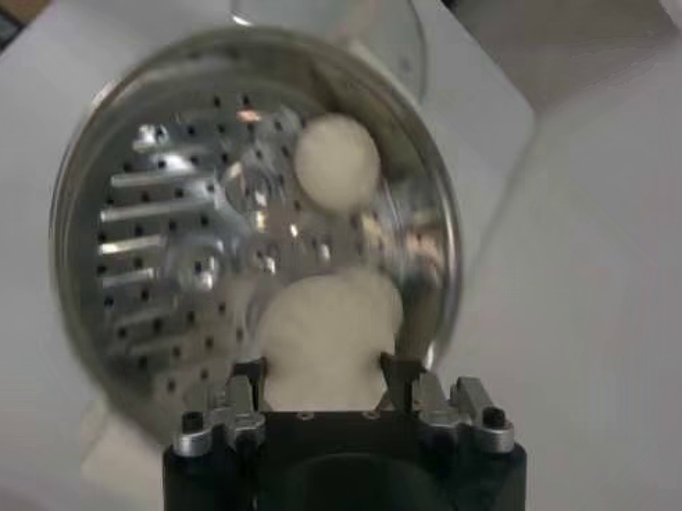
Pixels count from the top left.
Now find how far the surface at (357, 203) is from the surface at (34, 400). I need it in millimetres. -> 349 millimetres
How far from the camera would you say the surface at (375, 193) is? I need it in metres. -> 0.417 metres
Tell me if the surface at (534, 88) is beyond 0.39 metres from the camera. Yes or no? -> yes
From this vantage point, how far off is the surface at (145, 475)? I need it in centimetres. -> 27.2 centimetres
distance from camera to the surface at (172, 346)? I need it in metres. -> 0.340 metres
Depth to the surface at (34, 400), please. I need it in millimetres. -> 399 millimetres
